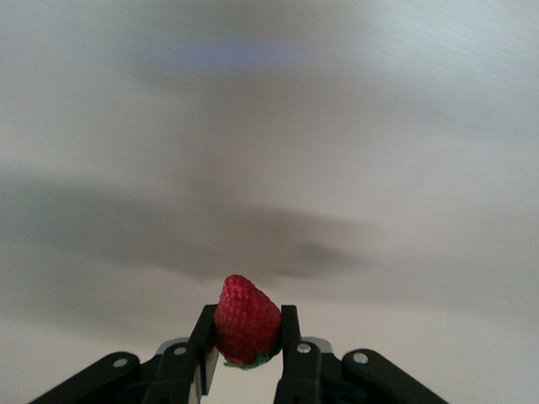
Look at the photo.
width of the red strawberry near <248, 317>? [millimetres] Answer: roughly 29 mm
